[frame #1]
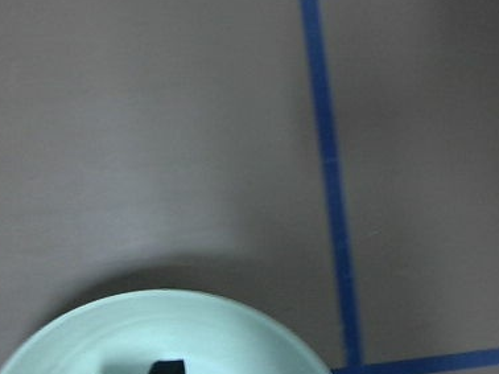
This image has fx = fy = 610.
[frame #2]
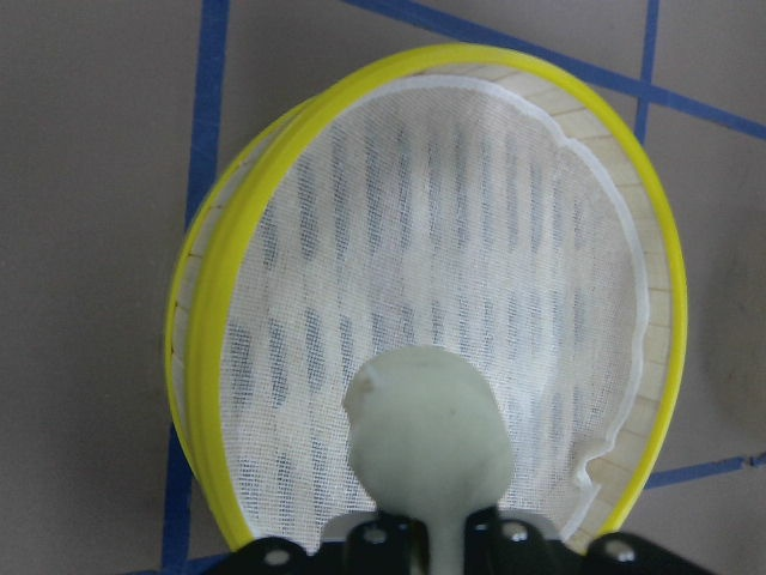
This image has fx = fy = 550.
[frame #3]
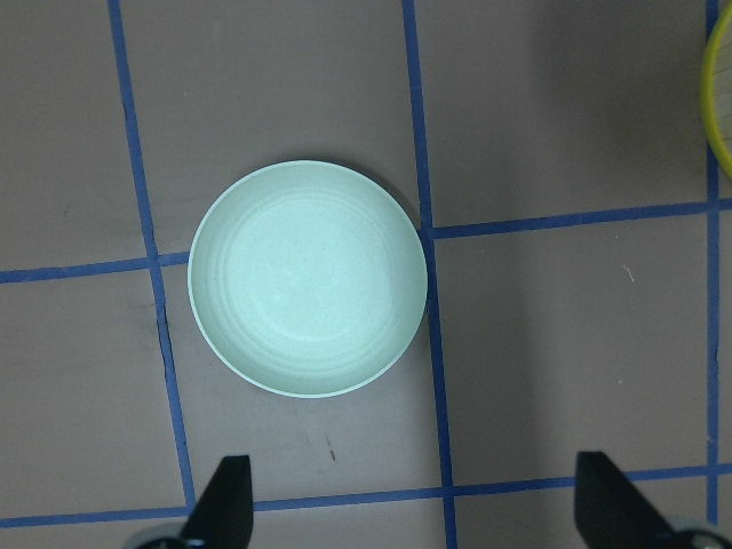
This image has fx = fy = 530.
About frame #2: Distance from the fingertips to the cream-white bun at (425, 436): 3.3 centimetres.
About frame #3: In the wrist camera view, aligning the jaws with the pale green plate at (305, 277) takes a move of 6.8 centimetres to the left and 2.4 centimetres up.
